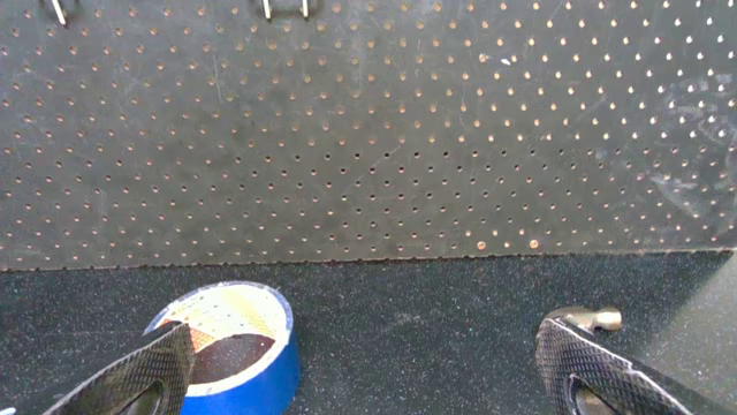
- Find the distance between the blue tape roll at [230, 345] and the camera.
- 0.294 m
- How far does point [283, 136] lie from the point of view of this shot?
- 0.328 m
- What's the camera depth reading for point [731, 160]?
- 0.357 m
